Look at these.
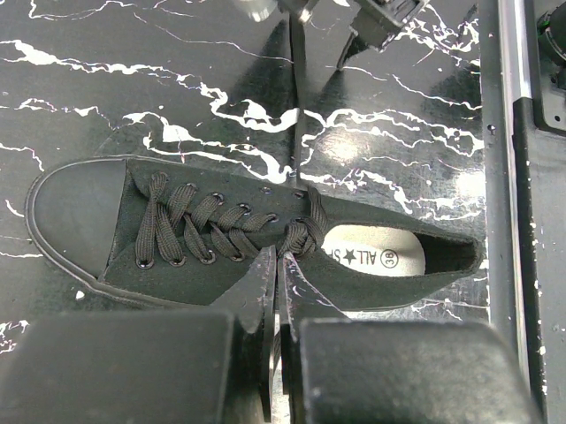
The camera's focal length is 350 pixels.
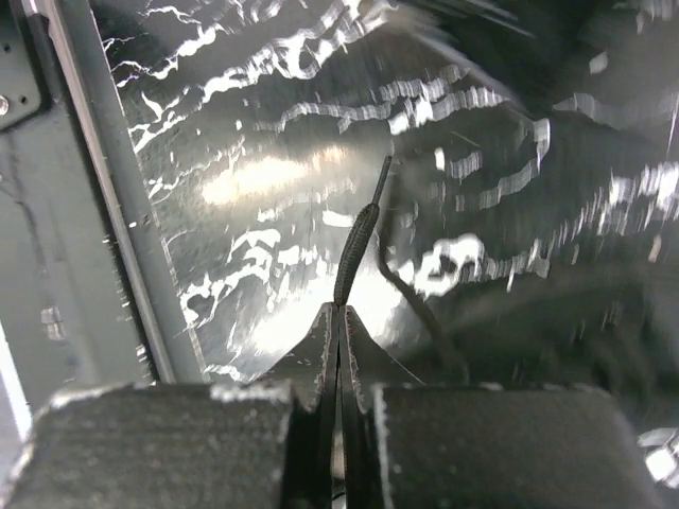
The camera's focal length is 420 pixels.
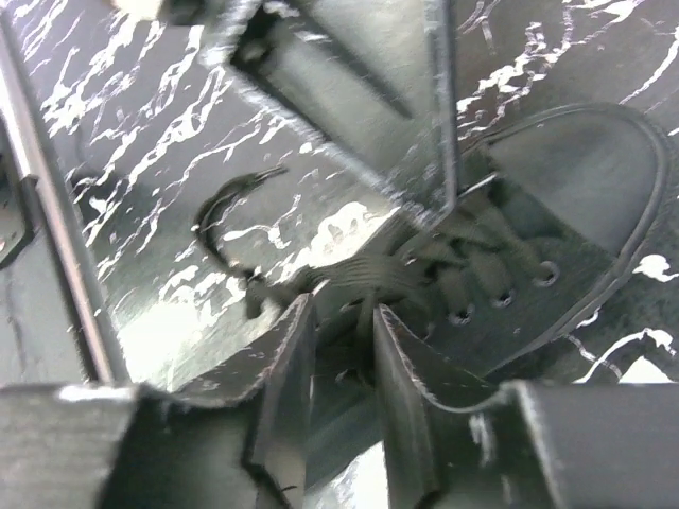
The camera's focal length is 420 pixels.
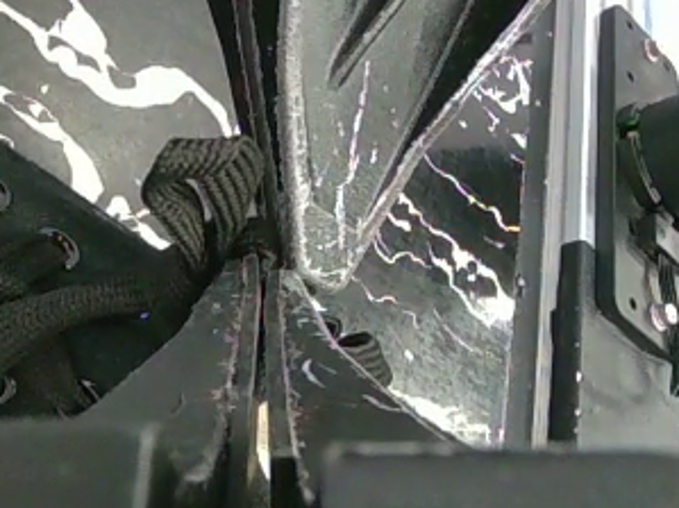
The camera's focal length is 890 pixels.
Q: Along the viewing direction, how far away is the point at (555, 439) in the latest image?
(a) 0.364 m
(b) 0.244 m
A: (a)
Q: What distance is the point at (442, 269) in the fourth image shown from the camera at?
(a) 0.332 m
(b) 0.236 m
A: (a)
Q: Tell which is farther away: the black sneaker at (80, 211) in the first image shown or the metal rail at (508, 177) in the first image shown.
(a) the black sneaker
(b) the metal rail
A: (b)
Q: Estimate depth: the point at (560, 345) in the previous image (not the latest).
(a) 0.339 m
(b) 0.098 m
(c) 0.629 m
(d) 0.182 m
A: (d)
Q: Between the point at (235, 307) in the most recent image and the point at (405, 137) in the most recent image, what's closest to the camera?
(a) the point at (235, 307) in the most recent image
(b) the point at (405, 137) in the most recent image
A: (a)
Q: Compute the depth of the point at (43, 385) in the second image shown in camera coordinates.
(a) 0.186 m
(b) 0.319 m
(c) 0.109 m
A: (b)
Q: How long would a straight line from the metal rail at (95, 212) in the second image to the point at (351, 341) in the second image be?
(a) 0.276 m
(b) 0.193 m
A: (a)
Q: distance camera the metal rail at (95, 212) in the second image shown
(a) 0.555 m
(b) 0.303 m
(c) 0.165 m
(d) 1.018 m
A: (b)
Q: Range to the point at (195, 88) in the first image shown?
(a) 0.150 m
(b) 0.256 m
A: (b)
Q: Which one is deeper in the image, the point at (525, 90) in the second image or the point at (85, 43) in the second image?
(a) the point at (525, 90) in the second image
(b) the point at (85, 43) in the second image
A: (b)
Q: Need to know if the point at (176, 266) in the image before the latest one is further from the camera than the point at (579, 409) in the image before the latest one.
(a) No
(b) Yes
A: (b)
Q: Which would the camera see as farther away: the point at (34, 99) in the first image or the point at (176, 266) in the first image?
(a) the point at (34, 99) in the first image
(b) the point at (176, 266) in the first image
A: (a)
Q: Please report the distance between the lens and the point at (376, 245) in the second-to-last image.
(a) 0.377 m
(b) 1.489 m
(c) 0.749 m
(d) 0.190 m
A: (d)
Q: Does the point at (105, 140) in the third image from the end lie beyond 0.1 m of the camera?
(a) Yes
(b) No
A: (a)
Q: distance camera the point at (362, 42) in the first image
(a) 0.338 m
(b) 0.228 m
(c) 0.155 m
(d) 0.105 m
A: (b)
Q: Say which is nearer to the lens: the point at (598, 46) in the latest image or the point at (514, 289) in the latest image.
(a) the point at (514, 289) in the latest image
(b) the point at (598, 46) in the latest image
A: (a)
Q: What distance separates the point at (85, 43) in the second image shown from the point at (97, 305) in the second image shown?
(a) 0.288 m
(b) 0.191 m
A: (b)
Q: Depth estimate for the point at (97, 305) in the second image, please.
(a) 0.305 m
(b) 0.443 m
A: (a)
